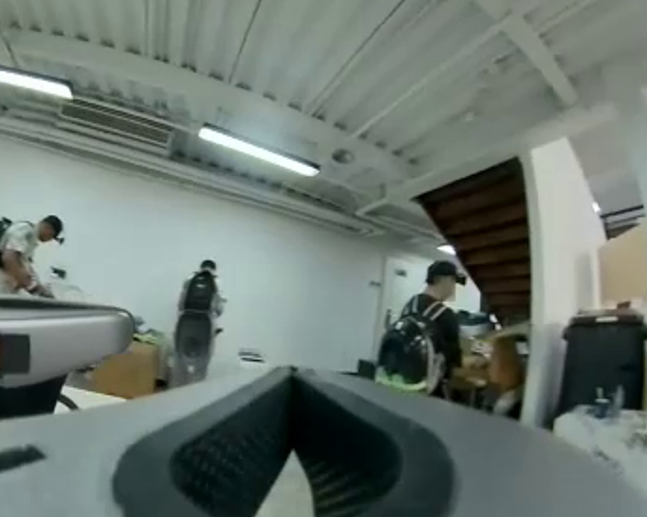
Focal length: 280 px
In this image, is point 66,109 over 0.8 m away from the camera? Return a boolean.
true
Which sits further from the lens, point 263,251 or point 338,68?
point 263,251
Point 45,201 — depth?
2.4 m
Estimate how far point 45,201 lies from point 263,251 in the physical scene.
2.9 m
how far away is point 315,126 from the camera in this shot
2.4 m
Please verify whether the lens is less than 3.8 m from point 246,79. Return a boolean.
true
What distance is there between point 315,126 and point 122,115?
2.0 m
